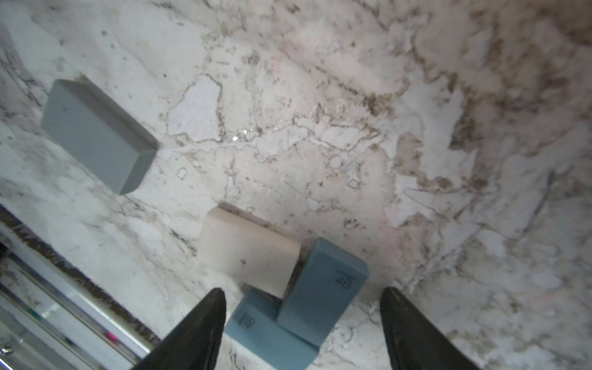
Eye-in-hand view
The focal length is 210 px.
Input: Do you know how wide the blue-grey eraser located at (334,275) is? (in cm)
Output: About 2.5 centimeters
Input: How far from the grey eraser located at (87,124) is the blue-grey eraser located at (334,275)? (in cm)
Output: About 12.2 centimeters
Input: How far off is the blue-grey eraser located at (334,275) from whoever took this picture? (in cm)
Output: About 8.9 centimeters
